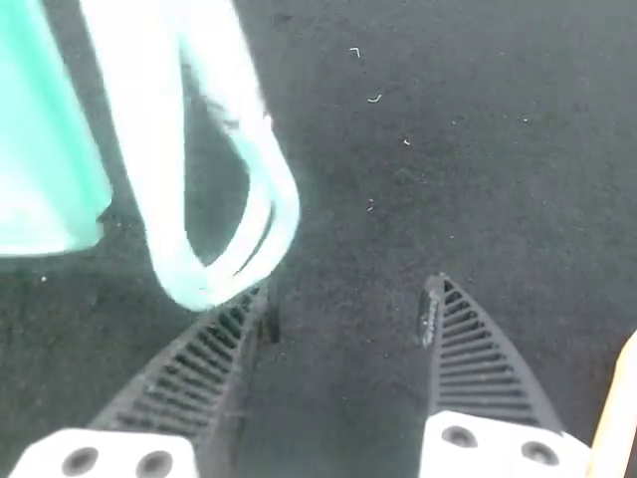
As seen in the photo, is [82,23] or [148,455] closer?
[148,455]

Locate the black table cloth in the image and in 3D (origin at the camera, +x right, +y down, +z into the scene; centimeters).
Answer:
(498, 119), at (8.8, -6.2, 23.3)

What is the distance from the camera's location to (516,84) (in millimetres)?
244

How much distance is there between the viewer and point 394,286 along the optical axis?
0.190 meters

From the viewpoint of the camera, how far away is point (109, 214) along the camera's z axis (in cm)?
19.4

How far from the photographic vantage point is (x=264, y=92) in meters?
0.230

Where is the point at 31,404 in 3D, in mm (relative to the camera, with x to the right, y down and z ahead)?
(-107, 60, 162)

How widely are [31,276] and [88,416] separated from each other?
0.202ft

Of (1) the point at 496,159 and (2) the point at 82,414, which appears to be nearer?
(2) the point at 82,414

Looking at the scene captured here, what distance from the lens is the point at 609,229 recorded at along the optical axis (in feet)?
0.687

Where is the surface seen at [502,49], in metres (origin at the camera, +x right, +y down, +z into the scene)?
(0.099, -0.108, 0.255)

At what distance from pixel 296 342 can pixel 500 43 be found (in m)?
0.205

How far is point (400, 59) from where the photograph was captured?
0.808 feet

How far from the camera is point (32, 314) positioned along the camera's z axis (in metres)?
0.175

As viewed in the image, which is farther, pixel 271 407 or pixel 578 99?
pixel 578 99

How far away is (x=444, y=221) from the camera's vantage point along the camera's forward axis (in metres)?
0.205

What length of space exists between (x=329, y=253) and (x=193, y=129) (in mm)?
90

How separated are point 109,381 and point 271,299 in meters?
0.081
